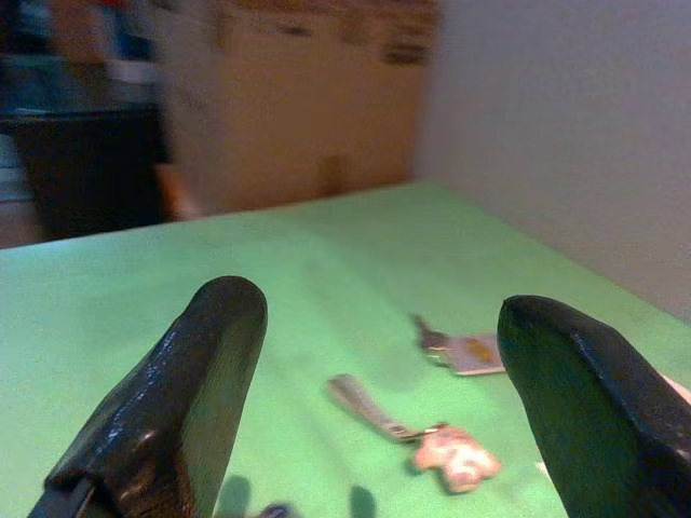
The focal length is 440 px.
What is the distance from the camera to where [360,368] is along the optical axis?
346 mm

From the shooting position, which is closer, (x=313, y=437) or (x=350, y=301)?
(x=313, y=437)

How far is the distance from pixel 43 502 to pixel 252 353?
4.5cm

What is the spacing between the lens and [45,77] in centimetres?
91.8

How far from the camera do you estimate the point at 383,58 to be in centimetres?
59.8

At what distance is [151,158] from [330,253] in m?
0.570

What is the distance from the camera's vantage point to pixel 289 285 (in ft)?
1.429

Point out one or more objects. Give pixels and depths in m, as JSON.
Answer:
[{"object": "keys", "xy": [459, 350], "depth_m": 0.377}]

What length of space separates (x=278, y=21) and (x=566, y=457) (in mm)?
533

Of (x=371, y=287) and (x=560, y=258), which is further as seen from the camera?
(x=560, y=258)

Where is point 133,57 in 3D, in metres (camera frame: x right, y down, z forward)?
(-0.475, -0.442, 0.950)

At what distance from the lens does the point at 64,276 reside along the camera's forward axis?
409 millimetres

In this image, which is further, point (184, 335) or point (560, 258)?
point (560, 258)

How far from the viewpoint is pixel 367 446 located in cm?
28.7

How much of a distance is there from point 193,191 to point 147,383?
0.743m

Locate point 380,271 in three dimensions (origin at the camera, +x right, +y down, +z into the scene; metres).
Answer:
(0.032, 0.013, 0.475)

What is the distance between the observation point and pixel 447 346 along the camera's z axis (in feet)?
1.245

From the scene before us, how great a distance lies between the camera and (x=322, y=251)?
0.498 meters
